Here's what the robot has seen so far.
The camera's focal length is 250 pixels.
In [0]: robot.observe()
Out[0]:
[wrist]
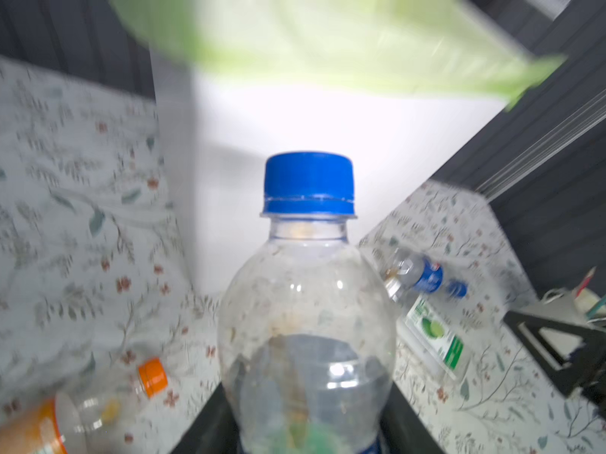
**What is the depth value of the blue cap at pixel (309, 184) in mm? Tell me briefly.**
Somewhere near 73 millimeters.

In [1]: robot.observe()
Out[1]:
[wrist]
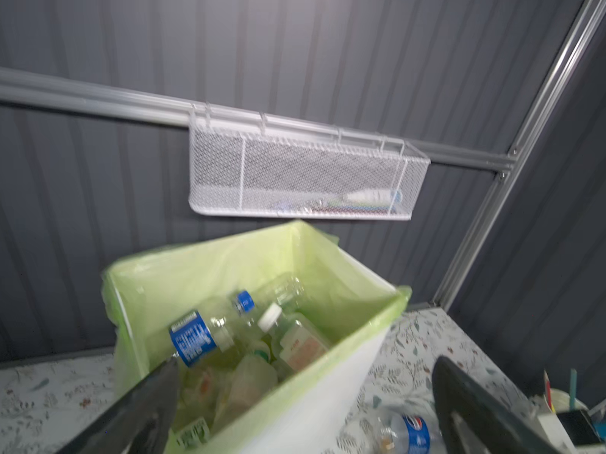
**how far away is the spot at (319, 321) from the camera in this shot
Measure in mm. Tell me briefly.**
445 millimeters from the camera.

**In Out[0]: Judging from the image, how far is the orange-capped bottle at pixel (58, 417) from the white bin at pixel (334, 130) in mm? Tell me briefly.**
Straight line: 283 millimeters.

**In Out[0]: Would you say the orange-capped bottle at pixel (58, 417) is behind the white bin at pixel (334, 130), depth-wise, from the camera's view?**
yes

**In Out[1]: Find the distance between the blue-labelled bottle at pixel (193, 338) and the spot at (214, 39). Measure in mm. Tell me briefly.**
My estimate is 393 millimeters.

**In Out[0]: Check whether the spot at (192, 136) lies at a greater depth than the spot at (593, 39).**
no

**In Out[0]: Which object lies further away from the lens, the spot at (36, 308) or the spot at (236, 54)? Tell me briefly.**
It's the spot at (36, 308).

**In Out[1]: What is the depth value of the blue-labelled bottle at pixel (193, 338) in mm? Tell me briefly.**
338 millimeters.

